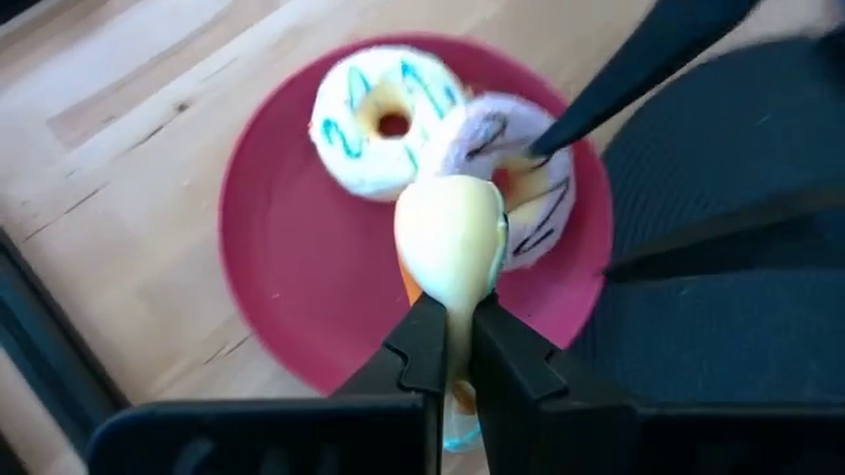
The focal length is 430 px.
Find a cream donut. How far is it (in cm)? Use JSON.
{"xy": [391, 79], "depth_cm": 22.0}
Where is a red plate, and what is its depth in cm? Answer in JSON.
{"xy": [306, 236], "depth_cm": 23.7}
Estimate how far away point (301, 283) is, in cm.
22.9
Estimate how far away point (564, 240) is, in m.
0.230
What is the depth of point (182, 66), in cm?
25.7
